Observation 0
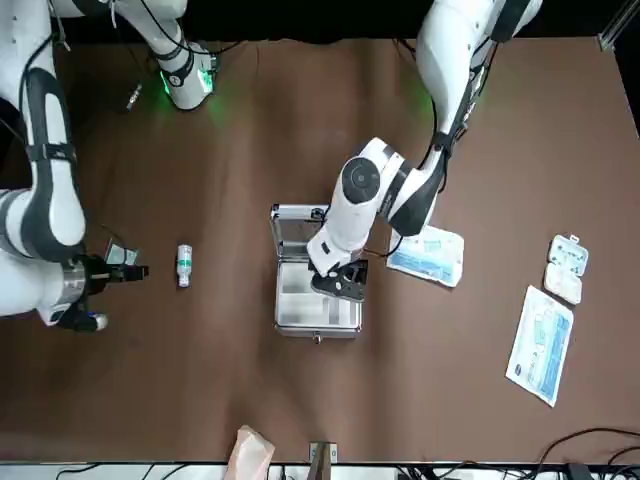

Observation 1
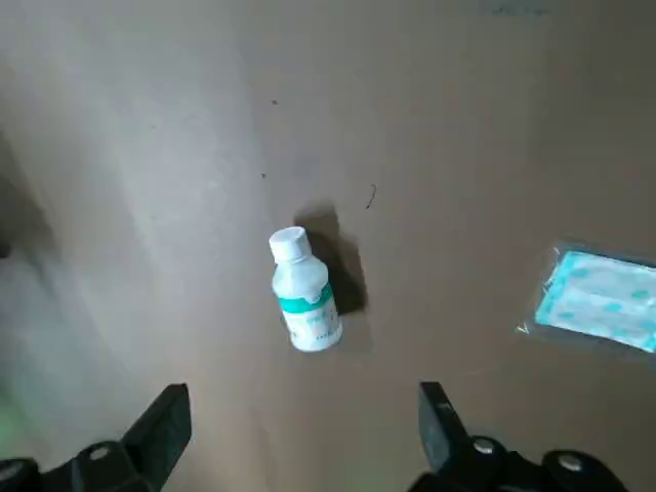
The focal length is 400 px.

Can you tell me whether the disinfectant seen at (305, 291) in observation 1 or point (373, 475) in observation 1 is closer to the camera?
In the depth comparison of the disinfectant seen at (305, 291) in observation 1 and point (373, 475) in observation 1, the closer one is the disinfectant seen at (305, 291) in observation 1.
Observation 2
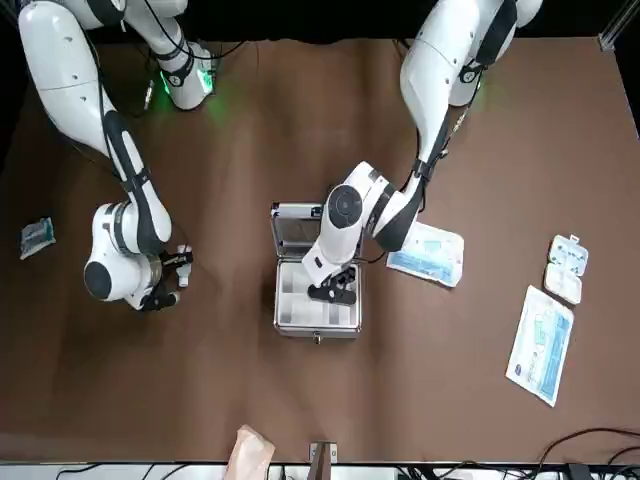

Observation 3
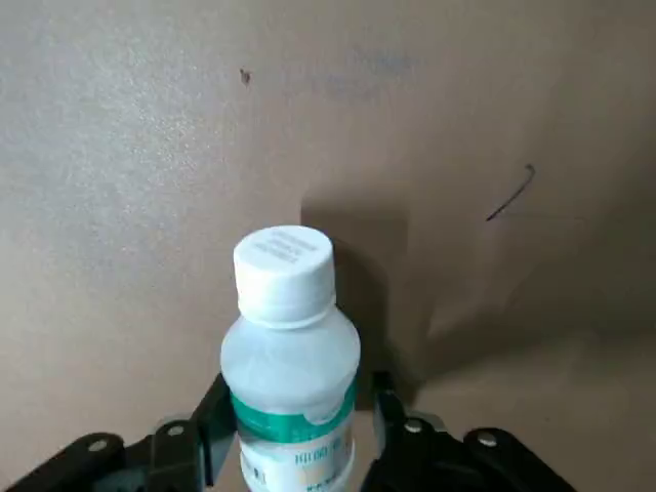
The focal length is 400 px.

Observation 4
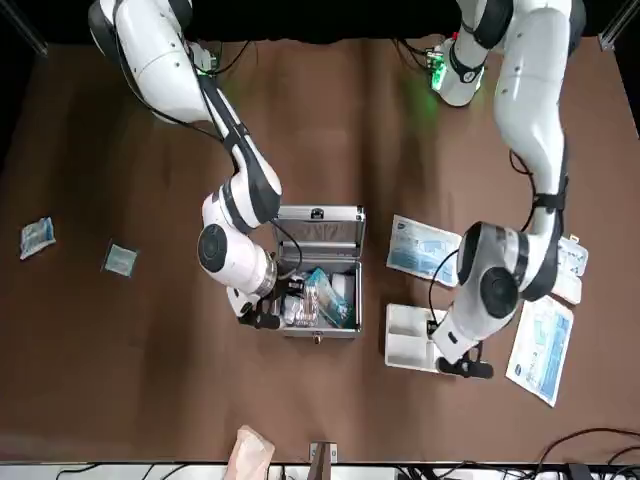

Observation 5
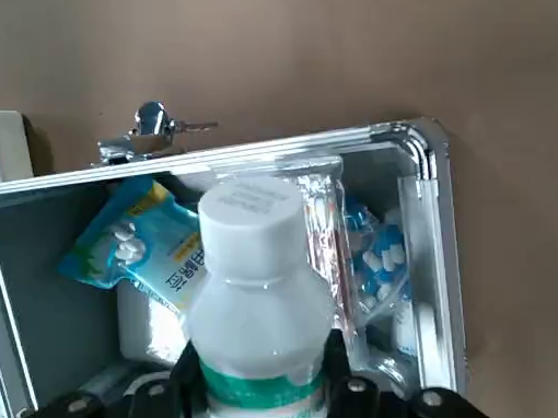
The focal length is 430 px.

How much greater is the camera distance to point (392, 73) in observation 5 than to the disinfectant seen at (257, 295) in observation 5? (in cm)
Point (392, 73) in observation 5 is farther from the camera than the disinfectant seen at (257, 295) in observation 5 by 12.8 cm.
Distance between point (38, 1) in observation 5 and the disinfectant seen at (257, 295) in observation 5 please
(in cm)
The real-world distance between point (38, 1) in observation 5 and the disinfectant seen at (257, 295) in observation 5 is approximately 34.2 cm.
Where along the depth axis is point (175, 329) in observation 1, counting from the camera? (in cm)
Point (175, 329) in observation 1 appears at a camera distance of 41.3 cm.
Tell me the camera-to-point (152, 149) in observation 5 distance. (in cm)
Point (152, 149) in observation 5 lies at roughly 18.2 cm from the camera.
